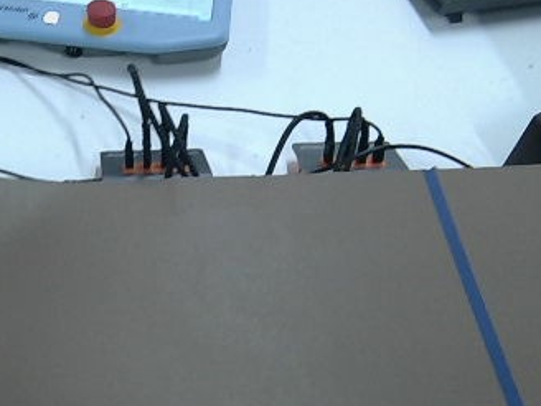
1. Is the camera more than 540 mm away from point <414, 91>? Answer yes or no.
Yes
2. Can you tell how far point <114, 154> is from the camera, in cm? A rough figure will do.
Approximately 66 cm
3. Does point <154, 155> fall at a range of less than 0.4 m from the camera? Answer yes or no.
No
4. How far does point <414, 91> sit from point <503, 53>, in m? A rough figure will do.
Approximately 0.13 m
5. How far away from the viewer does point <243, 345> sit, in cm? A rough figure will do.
Approximately 46 cm
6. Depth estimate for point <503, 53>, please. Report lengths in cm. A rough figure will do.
Approximately 87 cm
